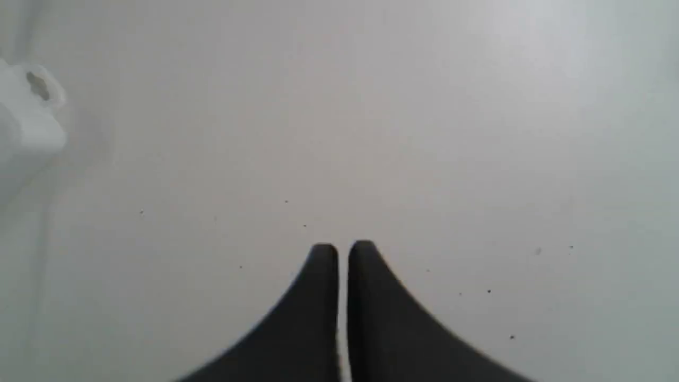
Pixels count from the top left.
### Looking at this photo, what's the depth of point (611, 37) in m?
0.227

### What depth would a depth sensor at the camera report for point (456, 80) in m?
0.226

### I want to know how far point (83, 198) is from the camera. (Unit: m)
0.226

